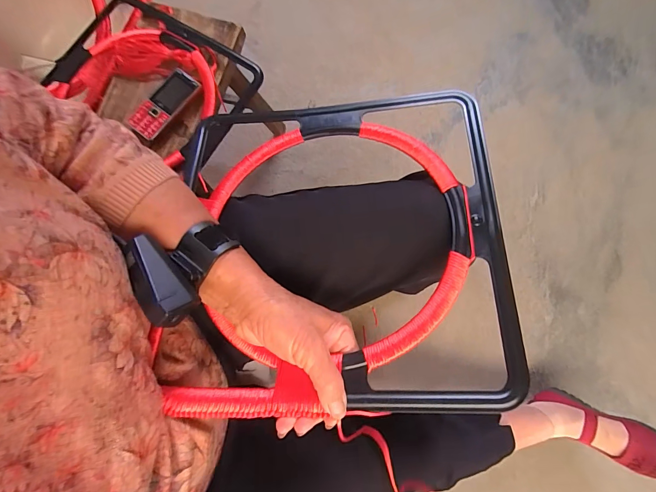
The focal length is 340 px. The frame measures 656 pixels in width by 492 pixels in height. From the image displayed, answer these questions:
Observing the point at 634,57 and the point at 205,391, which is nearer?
the point at 205,391

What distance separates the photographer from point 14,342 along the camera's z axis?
0.597ft

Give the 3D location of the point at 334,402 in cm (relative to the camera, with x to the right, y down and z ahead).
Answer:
(0.6, 12.1, 26.3)

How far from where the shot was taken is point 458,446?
536 millimetres

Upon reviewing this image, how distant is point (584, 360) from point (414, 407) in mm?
765

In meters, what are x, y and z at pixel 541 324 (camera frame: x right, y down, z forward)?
(0.522, 0.193, 0.802)

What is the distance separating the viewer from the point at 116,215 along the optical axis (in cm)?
28.9

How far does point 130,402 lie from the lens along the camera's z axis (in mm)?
233

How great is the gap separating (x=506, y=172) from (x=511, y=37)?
42.5 centimetres

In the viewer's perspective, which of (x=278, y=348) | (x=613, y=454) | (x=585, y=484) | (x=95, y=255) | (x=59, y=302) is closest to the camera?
(x=59, y=302)

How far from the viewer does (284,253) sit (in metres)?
0.337

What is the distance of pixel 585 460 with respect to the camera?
2.452 feet

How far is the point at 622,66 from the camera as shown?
91.9 cm

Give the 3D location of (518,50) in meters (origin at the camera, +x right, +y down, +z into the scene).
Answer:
(0.544, -0.553, 0.941)

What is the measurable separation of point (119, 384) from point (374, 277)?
221 mm

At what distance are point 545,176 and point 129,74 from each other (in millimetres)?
967

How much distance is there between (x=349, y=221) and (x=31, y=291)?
0.244m

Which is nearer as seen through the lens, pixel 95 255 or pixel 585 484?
pixel 95 255

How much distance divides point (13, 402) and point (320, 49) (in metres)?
1.120

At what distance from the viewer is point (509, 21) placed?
101.5 centimetres

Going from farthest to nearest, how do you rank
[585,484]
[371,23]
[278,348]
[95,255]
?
1. [371,23]
2. [585,484]
3. [278,348]
4. [95,255]

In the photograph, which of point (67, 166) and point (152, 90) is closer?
point (67, 166)

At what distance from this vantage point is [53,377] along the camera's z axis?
195 millimetres
